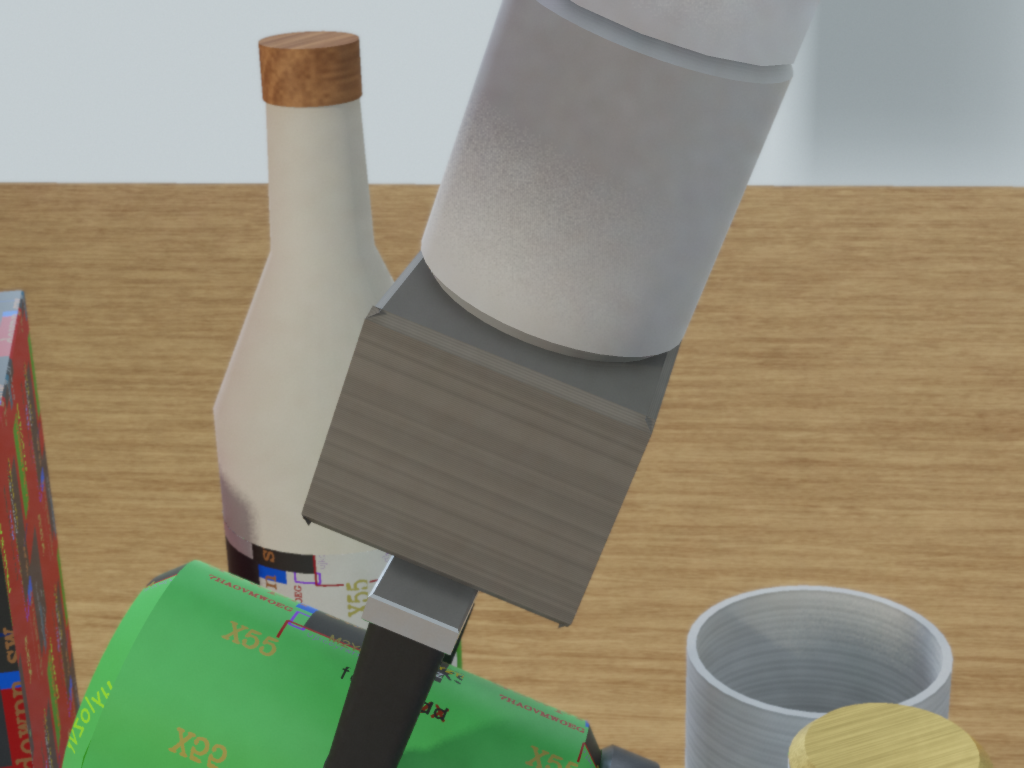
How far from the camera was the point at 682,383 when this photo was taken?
3.54 m

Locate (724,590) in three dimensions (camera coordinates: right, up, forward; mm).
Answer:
(334, -324, 2706)

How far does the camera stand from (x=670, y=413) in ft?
11.12

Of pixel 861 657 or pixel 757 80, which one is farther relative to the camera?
pixel 861 657

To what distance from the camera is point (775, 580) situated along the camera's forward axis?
8.965 feet

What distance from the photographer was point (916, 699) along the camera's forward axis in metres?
0.54

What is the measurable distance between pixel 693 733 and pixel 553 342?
28.8 centimetres

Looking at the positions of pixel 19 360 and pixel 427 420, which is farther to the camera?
pixel 19 360

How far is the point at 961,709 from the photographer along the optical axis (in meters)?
2.37

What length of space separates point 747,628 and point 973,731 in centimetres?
183.9

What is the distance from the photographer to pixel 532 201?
301mm

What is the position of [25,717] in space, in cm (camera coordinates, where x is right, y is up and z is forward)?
(-13.7, -9.4, 48.7)

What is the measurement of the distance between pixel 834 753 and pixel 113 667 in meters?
0.19

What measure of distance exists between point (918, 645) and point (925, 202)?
14.254ft

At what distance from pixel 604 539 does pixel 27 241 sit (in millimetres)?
4530

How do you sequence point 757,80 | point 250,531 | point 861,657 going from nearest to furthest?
point 757,80
point 250,531
point 861,657

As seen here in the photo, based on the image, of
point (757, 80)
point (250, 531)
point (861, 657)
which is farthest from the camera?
point (861, 657)

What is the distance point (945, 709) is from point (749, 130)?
30.7 cm

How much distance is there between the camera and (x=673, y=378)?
3.56 m

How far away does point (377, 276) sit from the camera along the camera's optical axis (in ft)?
1.73

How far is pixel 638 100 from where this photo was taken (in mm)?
289

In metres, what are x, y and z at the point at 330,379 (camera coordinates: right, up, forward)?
(-0.054, 0.001, 0.517)
